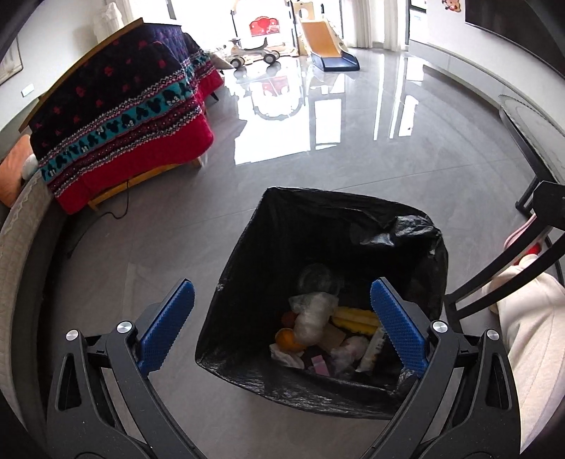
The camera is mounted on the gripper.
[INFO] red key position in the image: no red key visible
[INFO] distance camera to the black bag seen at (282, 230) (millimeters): 427
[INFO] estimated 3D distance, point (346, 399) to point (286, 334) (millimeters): 217
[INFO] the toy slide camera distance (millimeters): 1684
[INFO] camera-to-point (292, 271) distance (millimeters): 457
